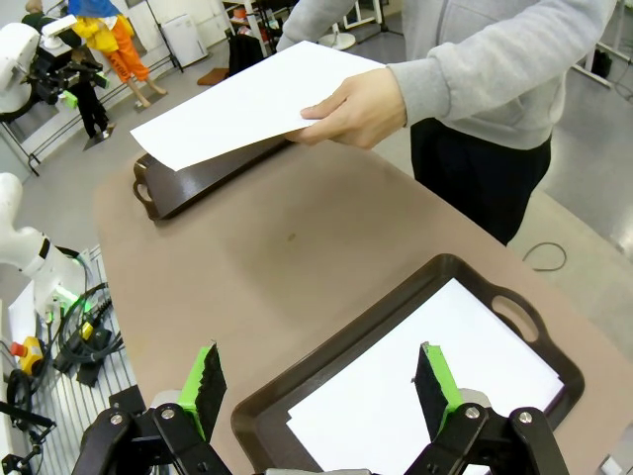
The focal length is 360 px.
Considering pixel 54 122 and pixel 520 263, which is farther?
pixel 54 122

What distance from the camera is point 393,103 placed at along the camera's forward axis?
35.6 cm

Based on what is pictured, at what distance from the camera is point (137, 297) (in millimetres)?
612

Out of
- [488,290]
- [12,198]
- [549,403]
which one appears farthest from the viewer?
[12,198]

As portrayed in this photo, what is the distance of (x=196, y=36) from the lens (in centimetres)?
340.2

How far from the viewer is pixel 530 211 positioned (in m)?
1.538

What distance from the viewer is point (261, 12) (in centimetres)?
255.4

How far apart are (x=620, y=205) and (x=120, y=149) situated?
3748 millimetres

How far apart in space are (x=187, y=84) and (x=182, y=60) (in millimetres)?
563

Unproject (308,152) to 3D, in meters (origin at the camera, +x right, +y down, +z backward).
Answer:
(-0.022, -0.201, -0.735)

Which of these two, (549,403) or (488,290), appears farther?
(488,290)

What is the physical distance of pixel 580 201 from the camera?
1495 millimetres

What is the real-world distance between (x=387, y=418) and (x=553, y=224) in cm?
153.3

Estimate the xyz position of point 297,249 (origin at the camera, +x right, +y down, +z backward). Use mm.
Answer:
(-36, 2, -593)

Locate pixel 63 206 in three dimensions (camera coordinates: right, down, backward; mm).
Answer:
(-2221, -367, -2540)

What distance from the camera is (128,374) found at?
0.684 m

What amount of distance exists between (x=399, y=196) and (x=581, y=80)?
2.704 metres

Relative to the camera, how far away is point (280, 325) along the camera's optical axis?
51.8cm

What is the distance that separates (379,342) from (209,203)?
452mm

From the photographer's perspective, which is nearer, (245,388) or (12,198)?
(245,388)

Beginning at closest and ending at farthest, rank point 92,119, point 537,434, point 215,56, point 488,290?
point 537,434 → point 488,290 → point 92,119 → point 215,56

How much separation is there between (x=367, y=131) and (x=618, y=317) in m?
1.520

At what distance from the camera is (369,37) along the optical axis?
3.085 meters
